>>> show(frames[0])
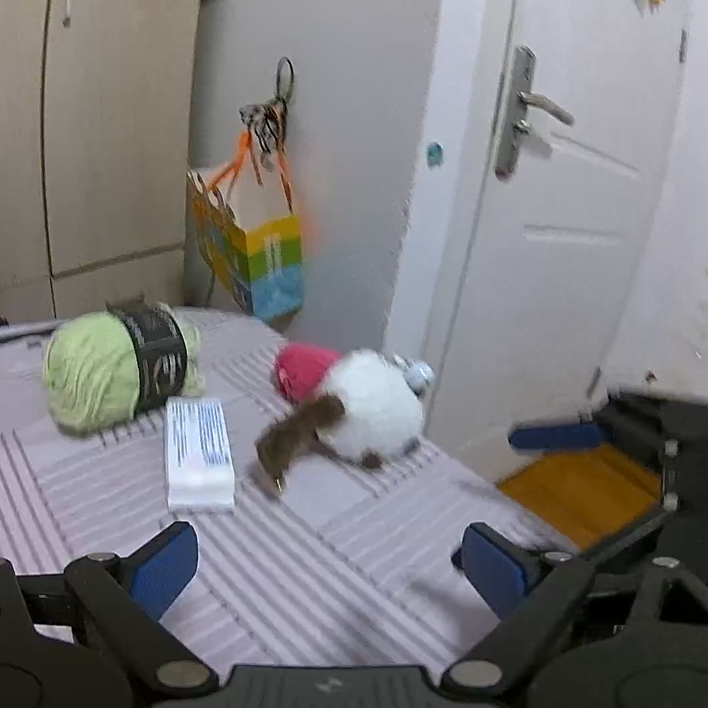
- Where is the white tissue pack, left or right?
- left
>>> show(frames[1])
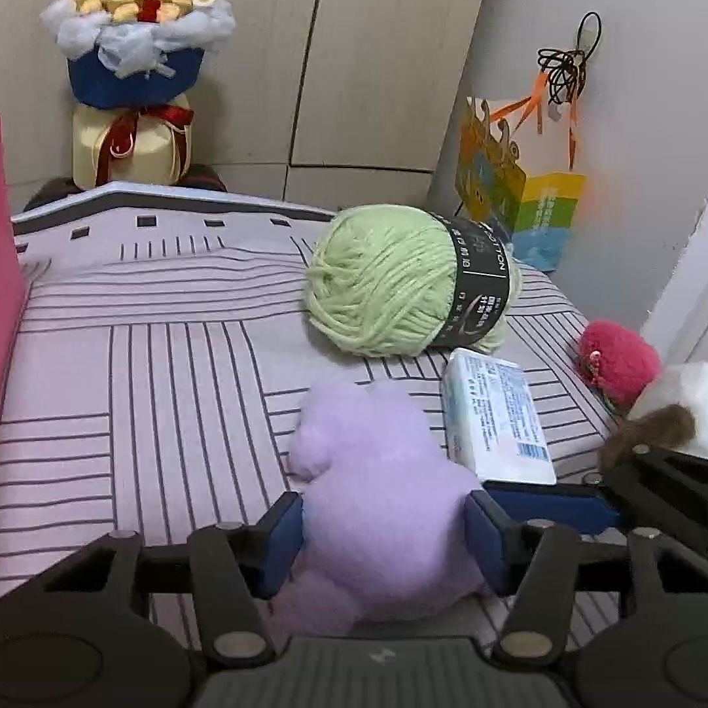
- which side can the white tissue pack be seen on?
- right
